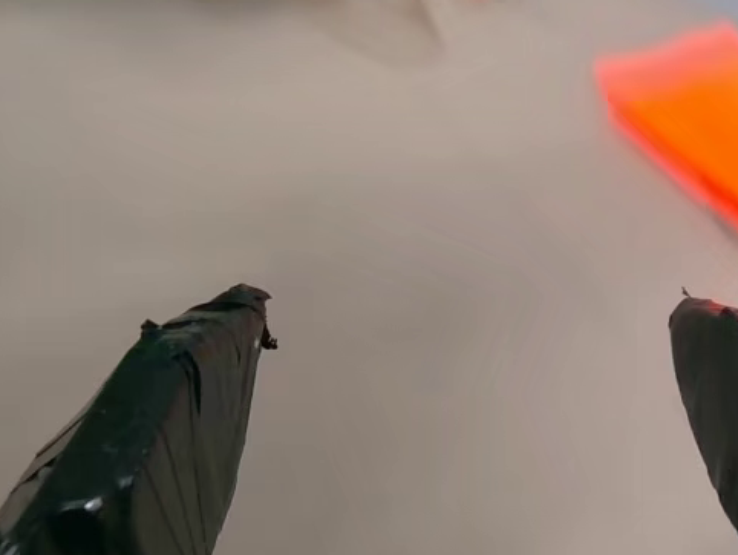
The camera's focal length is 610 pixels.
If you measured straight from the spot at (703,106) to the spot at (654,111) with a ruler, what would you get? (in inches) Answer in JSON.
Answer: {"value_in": 1.7}
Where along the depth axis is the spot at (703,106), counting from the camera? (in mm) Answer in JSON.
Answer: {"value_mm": 386}
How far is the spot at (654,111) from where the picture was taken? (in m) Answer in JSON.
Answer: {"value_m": 0.373}
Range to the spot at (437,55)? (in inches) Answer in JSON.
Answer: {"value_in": 15.1}
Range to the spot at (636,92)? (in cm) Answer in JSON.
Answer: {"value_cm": 38.5}
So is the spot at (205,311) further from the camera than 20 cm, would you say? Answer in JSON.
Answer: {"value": false}
